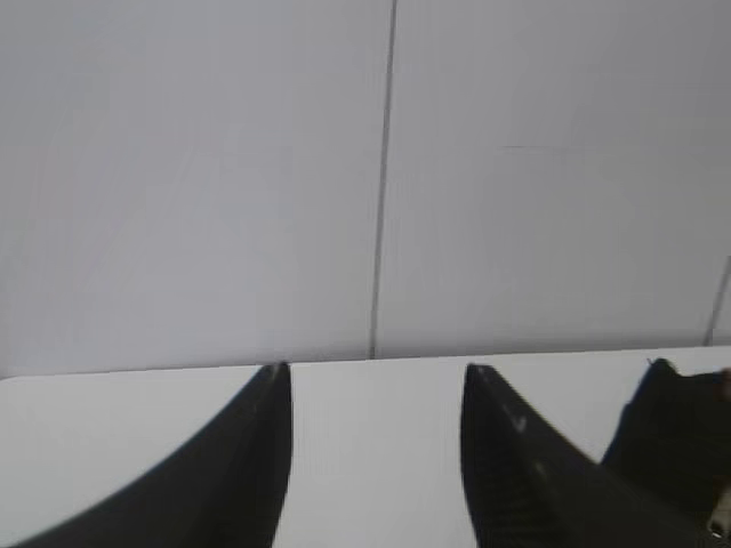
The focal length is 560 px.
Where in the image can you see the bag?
[674,441]

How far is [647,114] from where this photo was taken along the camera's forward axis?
544mm

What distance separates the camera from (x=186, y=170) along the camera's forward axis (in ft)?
1.631

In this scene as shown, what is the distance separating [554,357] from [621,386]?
2.77 inches

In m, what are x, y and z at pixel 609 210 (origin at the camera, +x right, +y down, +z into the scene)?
(0.242, -0.048, 0.569)

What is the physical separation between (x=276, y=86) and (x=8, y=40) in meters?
0.207

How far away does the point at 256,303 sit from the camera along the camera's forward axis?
0.560 m

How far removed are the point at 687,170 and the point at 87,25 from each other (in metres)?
0.563

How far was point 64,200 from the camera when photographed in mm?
492

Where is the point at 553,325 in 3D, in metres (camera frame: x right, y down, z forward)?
(0.198, 0.073, 0.603)

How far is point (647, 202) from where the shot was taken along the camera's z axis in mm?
571

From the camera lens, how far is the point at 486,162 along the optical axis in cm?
53.8

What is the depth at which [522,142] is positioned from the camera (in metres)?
0.535

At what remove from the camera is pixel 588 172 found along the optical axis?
55.4 cm

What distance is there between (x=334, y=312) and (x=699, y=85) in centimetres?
41.9

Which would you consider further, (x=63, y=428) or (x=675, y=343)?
(x=675, y=343)
